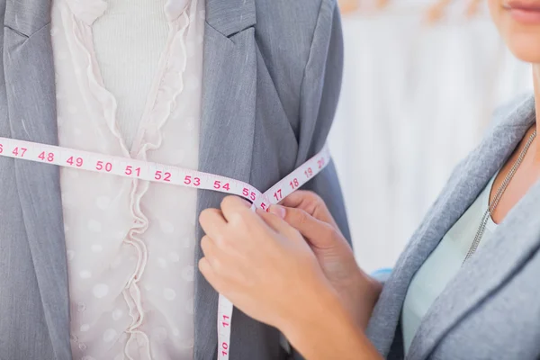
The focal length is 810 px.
Point (414, 274) is how far from the camera? Round it. Say it as you would aloud.

seventy-three centimetres

Looking at this photo, what's the depth of the silver necklace chain? Round it. Say it as you would aloud.

seventy centimetres

Compute the depth of point (62, 142) in camera coordinates. Round it. Say it as you would aloud.

sixty-five centimetres

Point (259, 179) is how far from the camera? Round it. Say it as you would aloud.

sixty-nine centimetres

Please report the distance between the lens and point (48, 4). Round it. Say it as you would aloud.

sixty-four centimetres

Please estimate how far point (259, 179) lies from the silver necklace chain at (499, 197). Round it. Say it as you would aloud.

twenty-one centimetres

